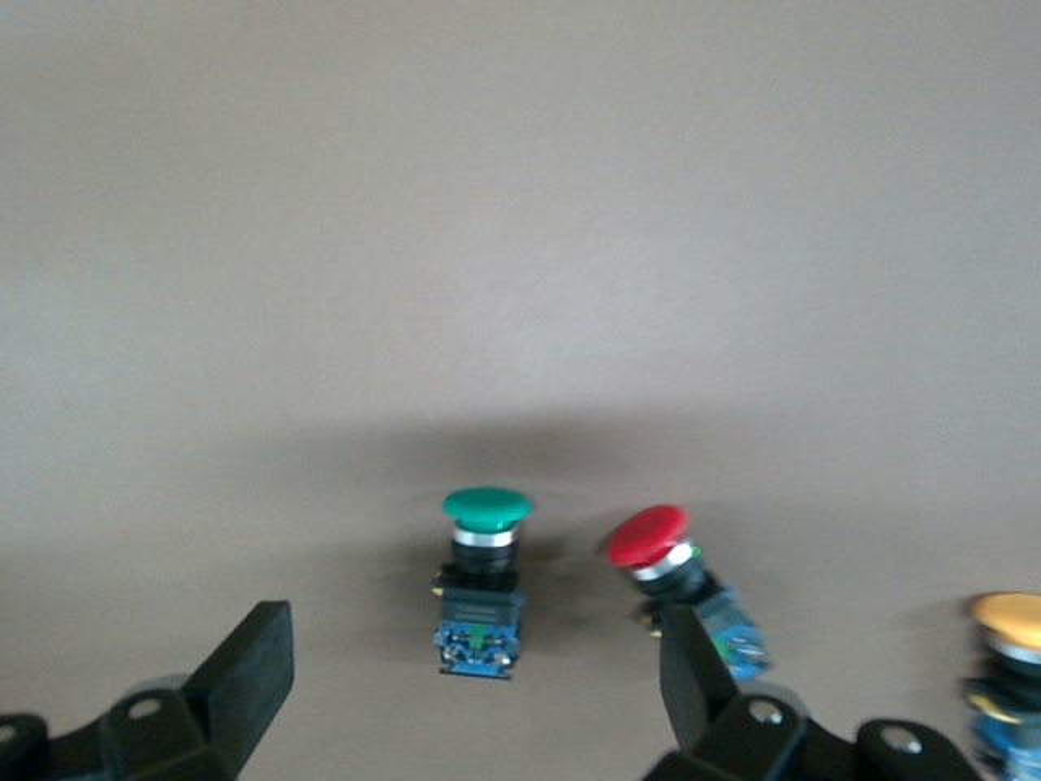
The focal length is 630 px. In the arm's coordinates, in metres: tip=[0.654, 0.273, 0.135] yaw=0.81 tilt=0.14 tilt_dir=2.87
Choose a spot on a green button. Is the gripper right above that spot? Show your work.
Green button: at (485, 511)
Where the gripper would land: (514, 530)
Offset right in the image ≈ -0.011 m
Offset up in the image ≈ 0.010 m
Image right, in the arm's axes = (cos(yaw), sin(yaw)) = (cos(0.81), sin(0.81)) = (0.689, 0.724)
Image up, in the arm's axes = (-sin(yaw), cos(yaw)) = (-0.724, 0.689)
Move = offset right × image right + offset up × image up = -0.011 × (0.689, 0.724) + 0.010 × (-0.724, 0.689) = (-0.015, -0.001) m
New position = tip + move = (0.654, 0.273) + (-0.015, -0.001) = (0.639, 0.272) m
Distance to move = √((-0.015)² + (-0.001)²) = 0.015 m
Lined up (within 0.02 m)? 0.015 < 0.02, so yes
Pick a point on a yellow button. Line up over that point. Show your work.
Yellow button: at (1010, 617)
Where the gripper would land: (514, 530)
Offset right in the image ≈ 0.217 m
Offset up in the image ≈ -0.042 m
Image right, in the arm's axes = (cos(yaw), sin(yaw)) = (cos(0.81), sin(0.81)) = (0.689, 0.724)
Image up, in the arm's axes = (-sin(yaw), cos(yaw)) = (-0.724, 0.689)
Move = offset right × image right + offset up × image up = 0.217 × (0.689, 0.724) + (-0.042) × (-0.724, 0.689) = (0.180, 0.128) m
New position = tip + move = (0.654, 0.273) + (0.180, 0.128) = (0.834, 0.401) m
Distance to move = √(0.180² + 0.128²) = 0.221 m
Lined up before moving (within 0.02 m)? 0.221 ≥ 0.02, so no
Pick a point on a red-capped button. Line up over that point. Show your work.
Red-capped button: at (653, 532)
Where the gripper would land: (514, 530)
Offset right in the image ≈ 0.060 m
Offset up in the image ≈ -0.001 m
Image right, in the arm's axes = (cos(yaw), sin(yaw)) = (cos(0.81), sin(0.81)) = (0.689, 0.724)
Image up, in the arm's axes = (-sin(yaw), cos(yaw)) = (-0.724, 0.689)
Move = offset right × image right + offset up × image up = 0.060 × (0.689, 0.724) + (-0.001) × (-0.724, 0.689) = (0.042, 0.043) m
New position = tip + move = (0.654, 0.273) + (0.042, 0.043) = (0.696, 0.316) m
Distance to move = √(0.042² + 0.043²) = 0.060 m
Lined up before moving (within 0.02 m)? 0.060 ≥ 0.02, so no
